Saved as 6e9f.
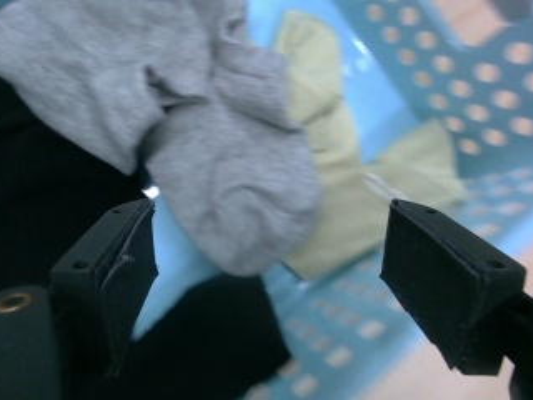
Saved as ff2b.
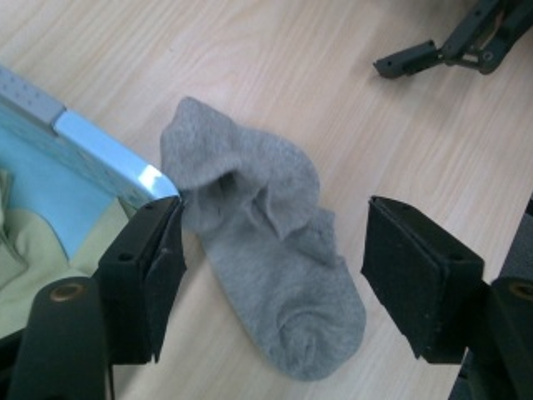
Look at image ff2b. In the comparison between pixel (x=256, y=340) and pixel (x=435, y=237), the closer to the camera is pixel (x=435, y=237).
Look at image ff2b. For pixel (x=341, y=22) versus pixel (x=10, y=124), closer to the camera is pixel (x=10, y=124).
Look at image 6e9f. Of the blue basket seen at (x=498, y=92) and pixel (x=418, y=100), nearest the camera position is the blue basket seen at (x=498, y=92).
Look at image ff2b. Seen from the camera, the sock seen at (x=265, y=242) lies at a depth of twenty-two centimetres.
